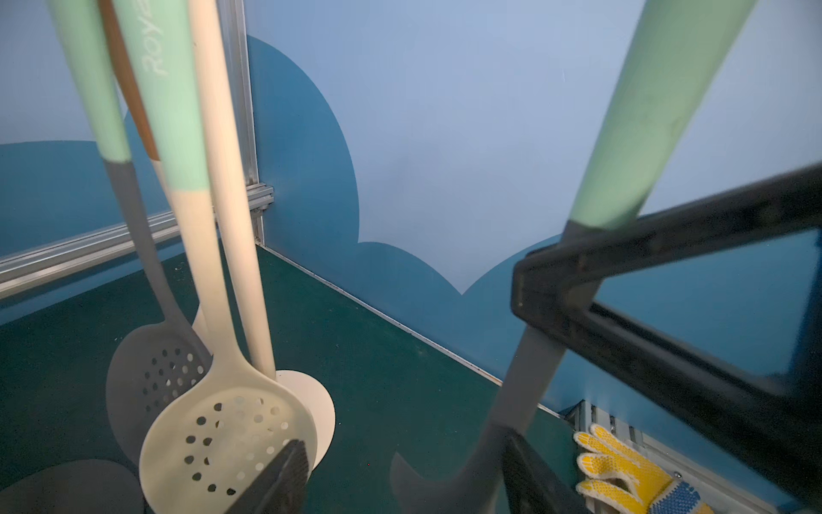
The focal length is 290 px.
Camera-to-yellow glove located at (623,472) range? 0.379 m
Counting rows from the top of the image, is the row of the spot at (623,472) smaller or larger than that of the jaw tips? larger
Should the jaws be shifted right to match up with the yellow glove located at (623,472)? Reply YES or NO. YES
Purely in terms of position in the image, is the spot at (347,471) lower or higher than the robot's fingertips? lower
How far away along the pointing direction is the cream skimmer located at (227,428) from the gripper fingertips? 0.068 m
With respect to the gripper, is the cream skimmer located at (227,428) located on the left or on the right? left
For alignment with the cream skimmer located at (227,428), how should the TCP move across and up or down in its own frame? 0.119 m left; 0.082 m down
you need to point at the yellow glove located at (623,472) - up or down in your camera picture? down
